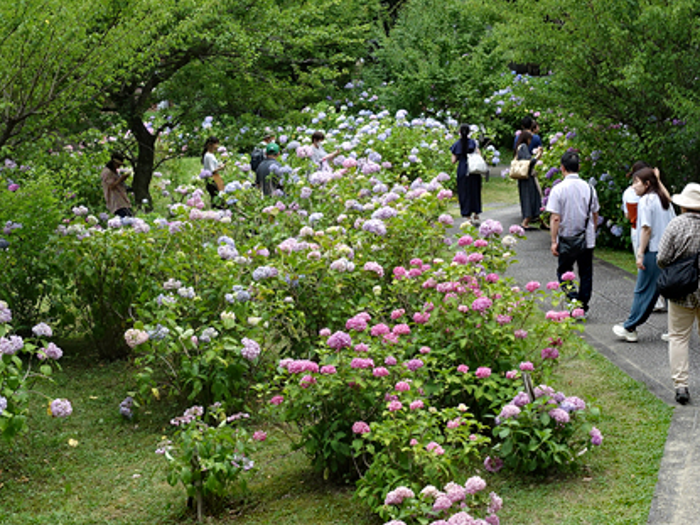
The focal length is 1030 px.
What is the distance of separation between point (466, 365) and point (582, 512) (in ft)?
4.11

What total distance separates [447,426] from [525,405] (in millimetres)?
945

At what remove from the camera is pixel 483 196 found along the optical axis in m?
20.4

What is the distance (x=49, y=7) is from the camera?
7.29 metres

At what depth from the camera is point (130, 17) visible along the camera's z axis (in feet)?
26.9

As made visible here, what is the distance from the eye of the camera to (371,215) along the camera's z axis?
25.8 feet

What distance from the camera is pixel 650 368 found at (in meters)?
8.20

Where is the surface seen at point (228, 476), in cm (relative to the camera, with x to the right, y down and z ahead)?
(-66, 117, 583)

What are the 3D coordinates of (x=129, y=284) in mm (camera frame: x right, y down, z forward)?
(-1913, 179, 9192)

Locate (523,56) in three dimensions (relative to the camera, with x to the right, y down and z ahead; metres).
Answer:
(2.38, -2.82, 13.82)

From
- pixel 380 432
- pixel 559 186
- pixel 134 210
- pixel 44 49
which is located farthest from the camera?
pixel 134 210

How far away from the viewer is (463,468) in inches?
243

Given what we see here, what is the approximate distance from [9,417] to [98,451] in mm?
1243

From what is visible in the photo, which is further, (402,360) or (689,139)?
(689,139)

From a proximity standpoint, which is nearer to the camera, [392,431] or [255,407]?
[392,431]

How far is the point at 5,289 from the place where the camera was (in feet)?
30.0

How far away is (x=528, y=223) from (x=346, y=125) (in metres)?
3.24

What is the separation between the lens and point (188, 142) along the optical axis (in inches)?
645

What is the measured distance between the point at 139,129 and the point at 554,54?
5632 millimetres

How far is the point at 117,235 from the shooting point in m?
8.93

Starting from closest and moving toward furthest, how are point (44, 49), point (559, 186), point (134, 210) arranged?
point (44, 49), point (559, 186), point (134, 210)

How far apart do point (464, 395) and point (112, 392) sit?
341 centimetres

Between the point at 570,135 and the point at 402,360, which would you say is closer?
the point at 402,360
